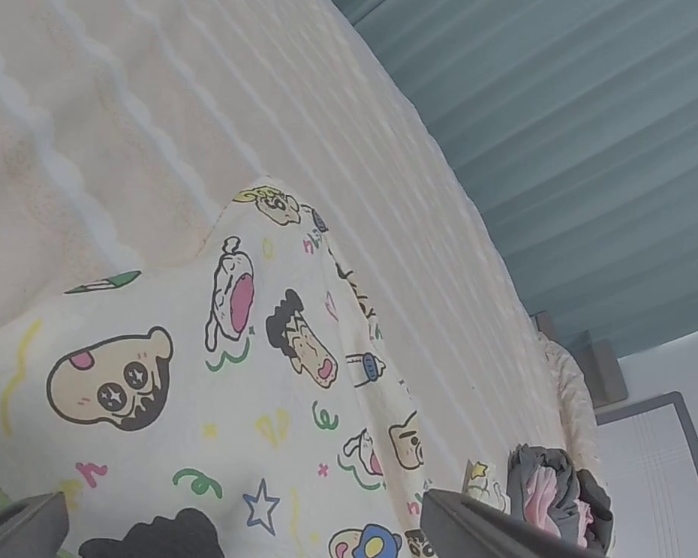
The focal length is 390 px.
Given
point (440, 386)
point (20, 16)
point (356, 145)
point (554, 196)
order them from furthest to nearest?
point (554, 196)
point (356, 145)
point (440, 386)
point (20, 16)

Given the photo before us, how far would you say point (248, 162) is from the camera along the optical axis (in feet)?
0.942

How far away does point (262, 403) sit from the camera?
194mm

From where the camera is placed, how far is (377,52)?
1239mm

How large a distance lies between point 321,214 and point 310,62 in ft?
1.047

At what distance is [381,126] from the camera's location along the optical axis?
2.244 ft

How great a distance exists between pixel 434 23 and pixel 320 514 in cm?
139.5

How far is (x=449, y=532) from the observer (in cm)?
8.1

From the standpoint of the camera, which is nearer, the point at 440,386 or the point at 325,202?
the point at 325,202

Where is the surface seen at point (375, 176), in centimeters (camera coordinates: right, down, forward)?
(3.8, -13.5, 52.3)

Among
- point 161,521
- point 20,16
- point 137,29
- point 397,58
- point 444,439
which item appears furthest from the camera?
point 397,58

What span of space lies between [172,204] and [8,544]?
0.187 m

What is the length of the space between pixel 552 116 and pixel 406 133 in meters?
0.734

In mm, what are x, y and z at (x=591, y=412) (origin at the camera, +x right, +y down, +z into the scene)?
(902, 451, 1316)

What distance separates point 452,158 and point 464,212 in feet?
1.464

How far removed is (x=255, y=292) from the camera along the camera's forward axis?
22.5 centimetres

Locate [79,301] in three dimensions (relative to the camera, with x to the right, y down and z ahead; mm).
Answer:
(-110, 8, 135)

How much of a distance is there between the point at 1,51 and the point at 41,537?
0.767ft

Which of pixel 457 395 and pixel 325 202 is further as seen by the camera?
pixel 457 395

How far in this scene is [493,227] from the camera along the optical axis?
1.475m

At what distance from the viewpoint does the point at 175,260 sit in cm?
18.9

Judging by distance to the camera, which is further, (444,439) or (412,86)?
(412,86)

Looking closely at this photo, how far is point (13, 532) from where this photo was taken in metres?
0.051
